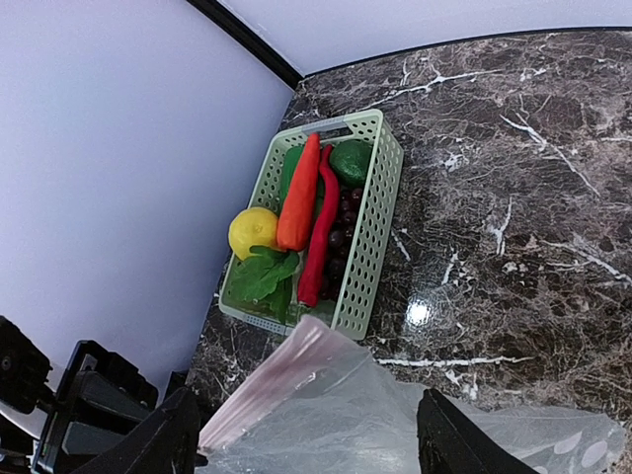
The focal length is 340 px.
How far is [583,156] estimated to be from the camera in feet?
0.948

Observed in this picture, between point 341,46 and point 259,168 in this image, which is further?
point 259,168

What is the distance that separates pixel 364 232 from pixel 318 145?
6.19 inches

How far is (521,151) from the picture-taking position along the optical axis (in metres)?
0.344

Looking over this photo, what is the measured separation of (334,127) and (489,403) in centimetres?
39.5

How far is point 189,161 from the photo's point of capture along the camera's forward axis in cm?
61.7

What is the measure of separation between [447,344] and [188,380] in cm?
48.5

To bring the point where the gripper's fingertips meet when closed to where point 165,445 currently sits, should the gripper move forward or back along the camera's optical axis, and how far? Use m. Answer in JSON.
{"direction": "back", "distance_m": 0.025}

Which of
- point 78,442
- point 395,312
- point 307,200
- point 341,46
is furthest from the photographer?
point 341,46

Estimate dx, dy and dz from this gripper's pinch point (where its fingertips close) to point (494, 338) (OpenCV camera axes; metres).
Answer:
(0.190, 0.050, 0.205)

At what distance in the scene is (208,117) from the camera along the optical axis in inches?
25.02

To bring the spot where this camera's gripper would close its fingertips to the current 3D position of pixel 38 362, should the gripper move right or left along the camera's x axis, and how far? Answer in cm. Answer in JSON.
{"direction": "left", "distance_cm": 13.9}

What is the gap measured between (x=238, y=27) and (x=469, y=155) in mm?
554

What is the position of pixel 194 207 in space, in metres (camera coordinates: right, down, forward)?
(-0.220, -0.058, 0.634)

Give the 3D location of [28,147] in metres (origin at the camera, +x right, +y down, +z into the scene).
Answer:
(-0.448, -0.145, 0.403)

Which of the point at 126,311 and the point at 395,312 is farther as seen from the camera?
the point at 126,311

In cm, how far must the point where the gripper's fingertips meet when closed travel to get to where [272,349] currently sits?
41.1

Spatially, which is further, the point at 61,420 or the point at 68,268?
the point at 68,268

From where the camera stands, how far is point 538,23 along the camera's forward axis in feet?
1.209

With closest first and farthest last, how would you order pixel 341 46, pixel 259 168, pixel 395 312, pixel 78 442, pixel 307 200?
pixel 78 442
pixel 395 312
pixel 307 200
pixel 341 46
pixel 259 168

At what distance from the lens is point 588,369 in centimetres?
22.3

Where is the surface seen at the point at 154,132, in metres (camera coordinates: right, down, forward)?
(-0.281, -0.193, 0.561)

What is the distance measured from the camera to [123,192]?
1.749ft

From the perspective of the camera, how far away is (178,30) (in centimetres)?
56.1

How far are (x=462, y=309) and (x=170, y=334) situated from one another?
0.532m

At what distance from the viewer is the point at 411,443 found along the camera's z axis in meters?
0.301

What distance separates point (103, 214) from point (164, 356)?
30.2cm
